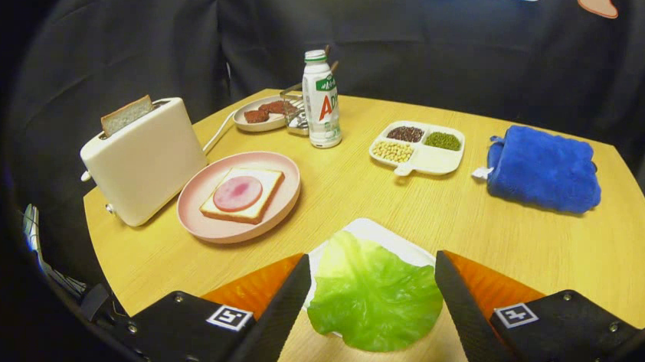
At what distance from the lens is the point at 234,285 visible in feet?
0.328

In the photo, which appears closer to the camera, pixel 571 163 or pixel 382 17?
pixel 571 163

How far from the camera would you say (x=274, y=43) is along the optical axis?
0.785 m

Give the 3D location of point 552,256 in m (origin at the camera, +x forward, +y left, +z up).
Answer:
(0.163, -0.223, -0.100)

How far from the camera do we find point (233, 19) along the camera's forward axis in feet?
2.534

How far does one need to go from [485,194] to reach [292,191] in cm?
23.8

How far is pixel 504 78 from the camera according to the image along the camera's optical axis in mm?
471

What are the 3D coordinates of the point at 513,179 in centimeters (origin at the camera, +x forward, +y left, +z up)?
(22.9, -21.8, -0.3)

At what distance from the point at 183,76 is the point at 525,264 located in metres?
1.132

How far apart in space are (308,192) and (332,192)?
1.22 inches

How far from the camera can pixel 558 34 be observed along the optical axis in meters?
0.284

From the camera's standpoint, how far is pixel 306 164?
1.218 ft

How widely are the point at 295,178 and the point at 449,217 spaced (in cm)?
19.1

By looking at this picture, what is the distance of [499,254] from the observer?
0.190 m

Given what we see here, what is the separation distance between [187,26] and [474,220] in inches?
44.10

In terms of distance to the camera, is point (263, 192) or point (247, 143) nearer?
point (263, 192)

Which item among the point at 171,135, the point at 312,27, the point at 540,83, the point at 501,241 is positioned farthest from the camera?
the point at 312,27

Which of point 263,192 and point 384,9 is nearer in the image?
point 263,192

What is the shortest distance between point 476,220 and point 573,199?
139mm

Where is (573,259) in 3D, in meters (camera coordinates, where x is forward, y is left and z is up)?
(0.149, -0.249, -0.108)

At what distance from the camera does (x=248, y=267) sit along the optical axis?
9.37 inches

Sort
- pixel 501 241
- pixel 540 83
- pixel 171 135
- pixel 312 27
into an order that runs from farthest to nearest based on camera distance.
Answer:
pixel 312 27
pixel 540 83
pixel 171 135
pixel 501 241

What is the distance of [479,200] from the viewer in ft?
0.828
